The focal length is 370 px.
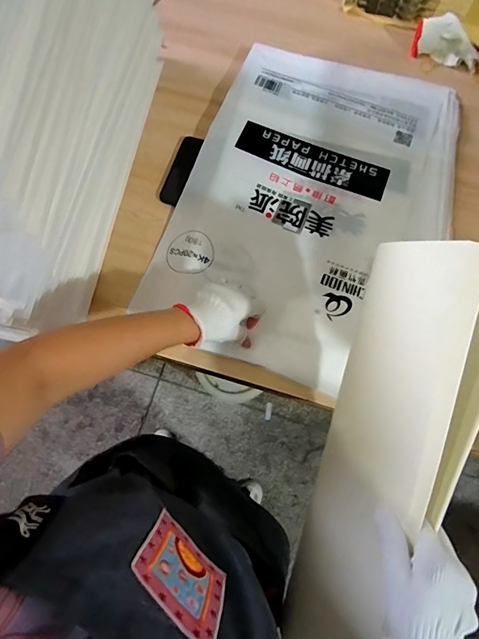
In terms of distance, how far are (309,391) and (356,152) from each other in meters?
0.453

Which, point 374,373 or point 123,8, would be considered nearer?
point 374,373

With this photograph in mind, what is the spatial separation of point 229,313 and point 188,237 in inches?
7.33

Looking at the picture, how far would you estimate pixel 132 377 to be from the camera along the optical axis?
1.348 metres

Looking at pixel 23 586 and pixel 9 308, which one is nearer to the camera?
pixel 23 586

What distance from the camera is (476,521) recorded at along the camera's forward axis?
1.190 m

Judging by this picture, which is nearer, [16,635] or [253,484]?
[16,635]

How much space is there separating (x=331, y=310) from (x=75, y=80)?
0.478 metres

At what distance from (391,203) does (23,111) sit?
571 mm

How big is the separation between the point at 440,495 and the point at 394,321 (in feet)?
0.583

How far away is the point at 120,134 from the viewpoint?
2.024ft

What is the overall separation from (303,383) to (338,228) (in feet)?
0.909

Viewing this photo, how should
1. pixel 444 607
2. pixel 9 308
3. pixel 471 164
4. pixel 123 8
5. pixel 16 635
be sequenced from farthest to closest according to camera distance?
pixel 471 164
pixel 123 8
pixel 9 308
pixel 444 607
pixel 16 635

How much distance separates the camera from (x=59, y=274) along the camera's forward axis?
0.515 metres

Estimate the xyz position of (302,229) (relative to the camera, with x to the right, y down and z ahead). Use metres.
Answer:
(0.110, -0.157, 0.642)

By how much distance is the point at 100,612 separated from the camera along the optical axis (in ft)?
0.693

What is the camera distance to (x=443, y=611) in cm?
31.5

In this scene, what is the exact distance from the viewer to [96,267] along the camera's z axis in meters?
0.601

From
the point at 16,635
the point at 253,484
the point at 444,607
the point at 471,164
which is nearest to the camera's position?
the point at 16,635

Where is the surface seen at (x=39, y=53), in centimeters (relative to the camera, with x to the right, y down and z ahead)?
(-19.9, -26.4, 36.6)

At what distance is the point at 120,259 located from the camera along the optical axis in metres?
0.631

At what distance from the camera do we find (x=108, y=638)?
20.2 centimetres

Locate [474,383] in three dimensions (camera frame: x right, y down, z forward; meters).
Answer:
(0.233, 0.063, 0.365)
